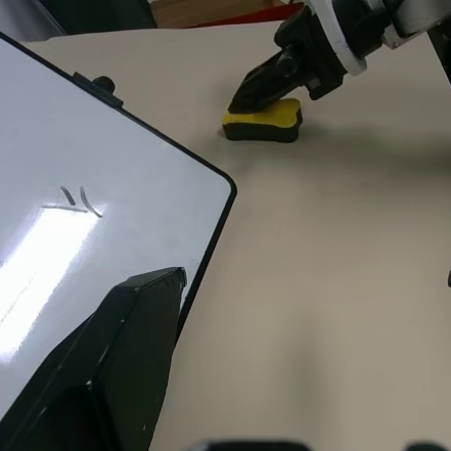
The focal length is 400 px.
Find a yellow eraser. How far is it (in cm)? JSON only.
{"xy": [262, 119], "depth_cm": 34.4}
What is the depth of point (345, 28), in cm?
27.4
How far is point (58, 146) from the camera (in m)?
0.214
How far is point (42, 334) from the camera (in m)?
0.165
